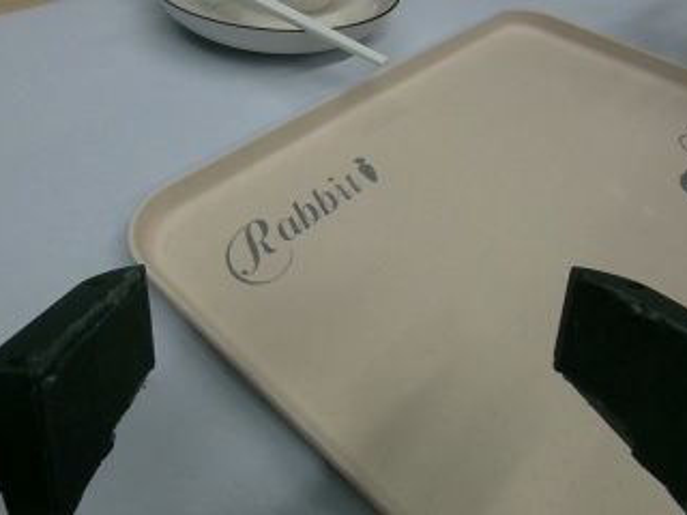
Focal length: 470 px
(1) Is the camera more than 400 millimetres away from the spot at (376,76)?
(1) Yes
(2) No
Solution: 2
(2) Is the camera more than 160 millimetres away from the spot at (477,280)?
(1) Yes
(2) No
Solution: 1
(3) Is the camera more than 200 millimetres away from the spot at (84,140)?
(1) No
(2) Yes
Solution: 2
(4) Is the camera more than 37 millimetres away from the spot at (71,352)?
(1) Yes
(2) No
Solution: 1
